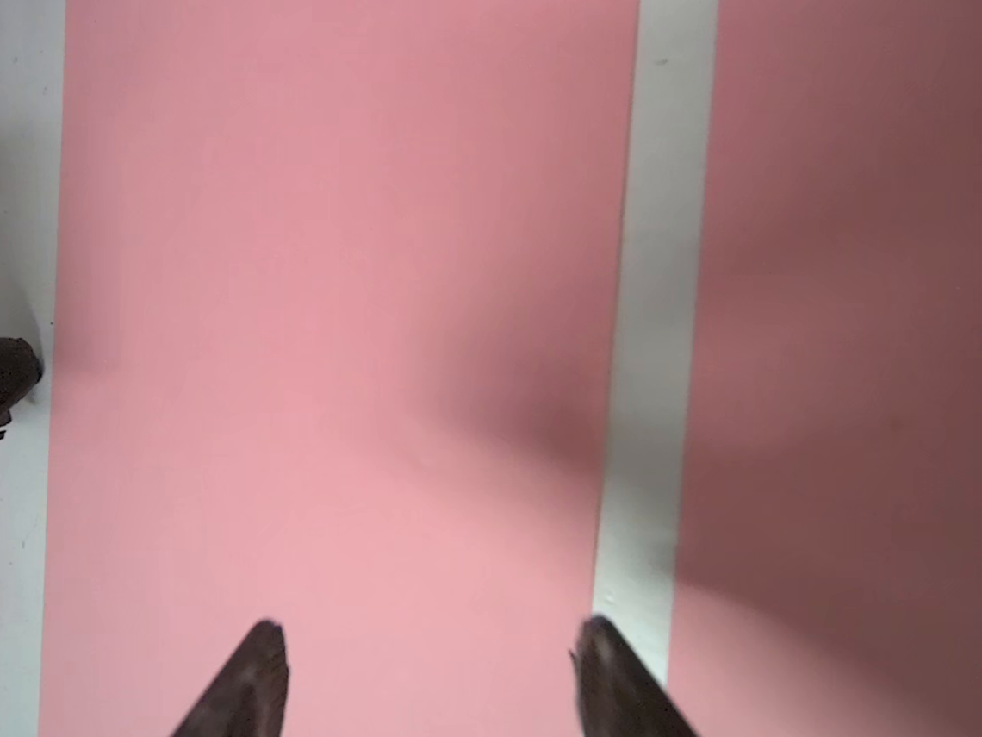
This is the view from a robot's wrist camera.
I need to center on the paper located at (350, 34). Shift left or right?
Left for the paper located at (350, 34).
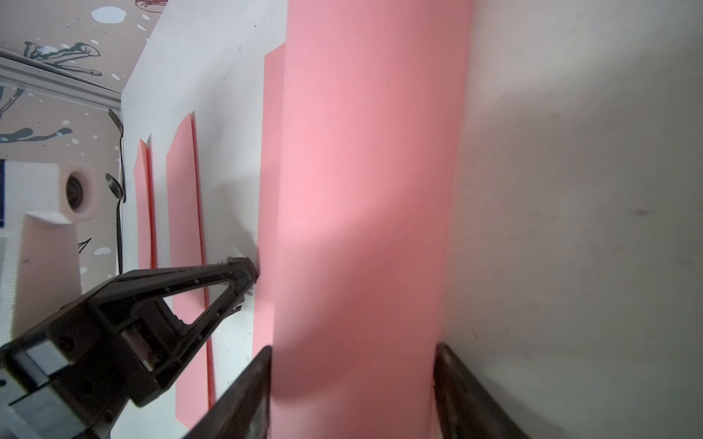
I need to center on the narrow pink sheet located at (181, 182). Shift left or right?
Left for the narrow pink sheet located at (181, 182).
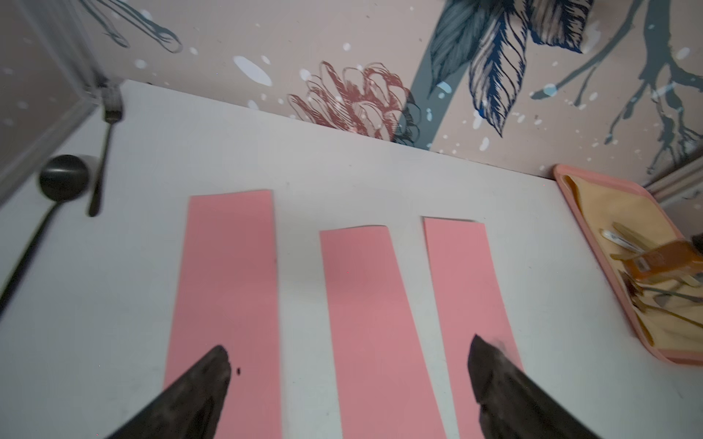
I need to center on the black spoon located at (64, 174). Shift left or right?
Left for the black spoon located at (64, 174).
